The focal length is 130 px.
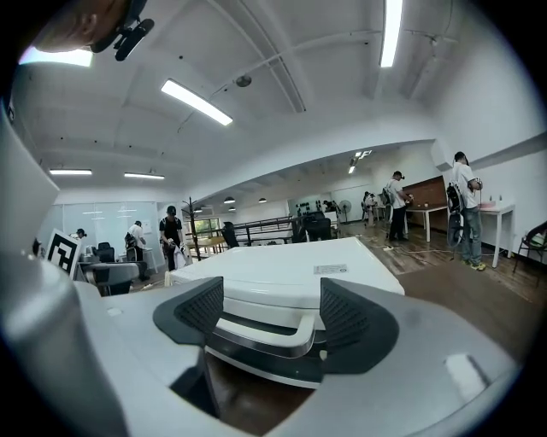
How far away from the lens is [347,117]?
6.630 feet

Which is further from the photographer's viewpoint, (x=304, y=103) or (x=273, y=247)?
(x=304, y=103)

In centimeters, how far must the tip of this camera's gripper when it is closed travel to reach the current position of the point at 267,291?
6.3

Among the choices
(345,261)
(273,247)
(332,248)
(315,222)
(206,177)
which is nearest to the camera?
(345,261)

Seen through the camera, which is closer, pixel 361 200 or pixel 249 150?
pixel 249 150

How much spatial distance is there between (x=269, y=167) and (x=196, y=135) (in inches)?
89.45

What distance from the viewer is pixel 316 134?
234.9cm

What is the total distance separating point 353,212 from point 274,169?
344.4cm

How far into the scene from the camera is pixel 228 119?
174.5 centimetres

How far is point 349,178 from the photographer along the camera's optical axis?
4.135 m

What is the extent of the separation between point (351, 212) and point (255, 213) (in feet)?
12.331

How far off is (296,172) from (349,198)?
2231 mm

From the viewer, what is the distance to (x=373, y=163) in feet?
12.268

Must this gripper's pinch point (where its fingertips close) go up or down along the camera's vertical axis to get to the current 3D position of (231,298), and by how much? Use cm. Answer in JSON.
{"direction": "down", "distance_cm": 7.0}

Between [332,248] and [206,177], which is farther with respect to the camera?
[206,177]

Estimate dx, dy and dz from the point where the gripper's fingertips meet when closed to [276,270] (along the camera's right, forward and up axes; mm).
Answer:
(12, 104, -43)

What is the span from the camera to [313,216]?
215.2 centimetres

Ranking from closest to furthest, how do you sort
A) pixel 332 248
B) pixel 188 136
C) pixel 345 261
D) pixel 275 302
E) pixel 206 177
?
pixel 275 302 → pixel 345 261 → pixel 332 248 → pixel 188 136 → pixel 206 177

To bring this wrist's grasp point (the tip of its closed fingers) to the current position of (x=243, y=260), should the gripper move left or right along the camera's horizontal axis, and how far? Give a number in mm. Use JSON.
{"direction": "left", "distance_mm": 65}

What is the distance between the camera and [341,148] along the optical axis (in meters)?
2.167

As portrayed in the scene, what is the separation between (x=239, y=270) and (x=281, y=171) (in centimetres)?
288.7

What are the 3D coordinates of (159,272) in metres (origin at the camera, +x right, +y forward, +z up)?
(-3.493, 2.978, -1.763)

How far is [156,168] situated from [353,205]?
7.241 metres

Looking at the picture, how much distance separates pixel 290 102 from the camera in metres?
2.148

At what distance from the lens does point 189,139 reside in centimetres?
292.5

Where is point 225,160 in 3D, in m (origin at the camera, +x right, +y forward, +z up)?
(-1.422, 3.502, 1.642)

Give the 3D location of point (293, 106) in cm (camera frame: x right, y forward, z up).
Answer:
(43.7, 226.2, 235.8)
